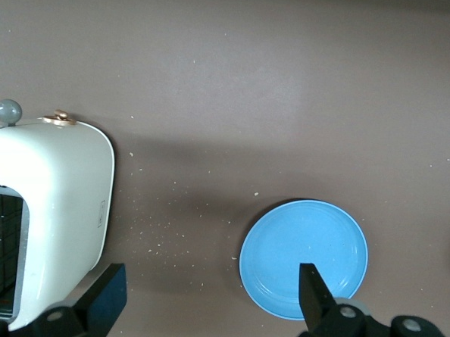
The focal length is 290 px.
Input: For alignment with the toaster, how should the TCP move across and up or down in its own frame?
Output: Needs 16.4 cm to the left and 4.7 cm up to point at the toaster.
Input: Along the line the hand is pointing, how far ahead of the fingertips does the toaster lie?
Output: Approx. 12.2 cm.
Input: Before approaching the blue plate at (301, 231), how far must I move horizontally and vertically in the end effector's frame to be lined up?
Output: The alignment correction needed for the blue plate at (301, 231) in gripper coordinates is 11.7 cm to the right and 7.7 cm down.
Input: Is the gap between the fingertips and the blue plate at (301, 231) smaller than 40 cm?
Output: Yes
